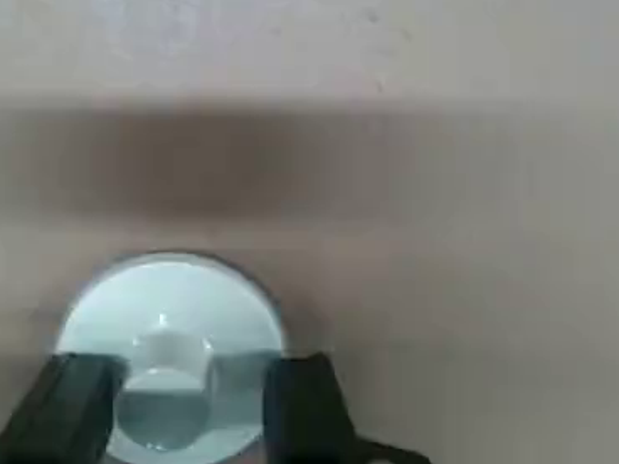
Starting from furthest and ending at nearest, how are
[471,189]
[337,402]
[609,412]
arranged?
[609,412], [471,189], [337,402]

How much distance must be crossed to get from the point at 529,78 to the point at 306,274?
0.248 ft

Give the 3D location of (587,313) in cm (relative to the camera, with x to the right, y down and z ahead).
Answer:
(7.5, 2.2, 18.8)

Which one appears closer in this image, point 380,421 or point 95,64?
point 95,64

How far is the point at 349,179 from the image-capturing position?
0.169 m

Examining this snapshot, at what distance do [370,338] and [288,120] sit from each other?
63mm

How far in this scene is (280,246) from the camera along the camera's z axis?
0.562ft

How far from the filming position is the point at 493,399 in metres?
0.191

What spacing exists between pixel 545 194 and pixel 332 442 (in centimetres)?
9.7

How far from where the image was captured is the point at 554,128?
0.174 metres

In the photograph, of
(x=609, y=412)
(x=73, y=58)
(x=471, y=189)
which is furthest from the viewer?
(x=609, y=412)

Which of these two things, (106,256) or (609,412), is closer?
(106,256)

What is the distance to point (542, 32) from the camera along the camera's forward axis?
6.57 inches

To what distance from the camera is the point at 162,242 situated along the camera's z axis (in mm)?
167

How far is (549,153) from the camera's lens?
175 millimetres

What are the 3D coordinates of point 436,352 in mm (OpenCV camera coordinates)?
(34, 32, 185)

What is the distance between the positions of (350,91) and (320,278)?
49 mm

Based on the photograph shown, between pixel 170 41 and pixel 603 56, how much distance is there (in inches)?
4.29

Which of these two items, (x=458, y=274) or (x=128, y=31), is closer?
(x=128, y=31)

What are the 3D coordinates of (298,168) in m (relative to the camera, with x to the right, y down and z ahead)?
(-0.003, -0.016, 0.167)

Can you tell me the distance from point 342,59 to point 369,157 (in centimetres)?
2.6

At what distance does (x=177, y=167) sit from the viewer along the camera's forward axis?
6.40 inches

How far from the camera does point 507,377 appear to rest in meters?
0.190
